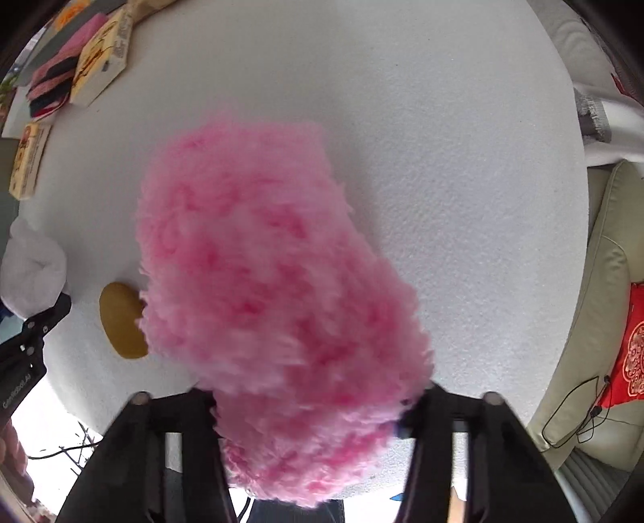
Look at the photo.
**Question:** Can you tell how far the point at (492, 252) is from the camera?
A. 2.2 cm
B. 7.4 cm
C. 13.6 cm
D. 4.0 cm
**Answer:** C

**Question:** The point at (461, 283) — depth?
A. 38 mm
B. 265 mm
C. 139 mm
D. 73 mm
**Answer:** C

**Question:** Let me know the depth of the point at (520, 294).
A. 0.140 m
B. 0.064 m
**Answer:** A

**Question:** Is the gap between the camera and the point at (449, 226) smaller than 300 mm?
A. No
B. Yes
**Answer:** B

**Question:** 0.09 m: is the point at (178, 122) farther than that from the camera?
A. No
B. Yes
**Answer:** B

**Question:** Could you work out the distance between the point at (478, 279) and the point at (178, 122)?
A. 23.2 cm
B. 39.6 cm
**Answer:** A

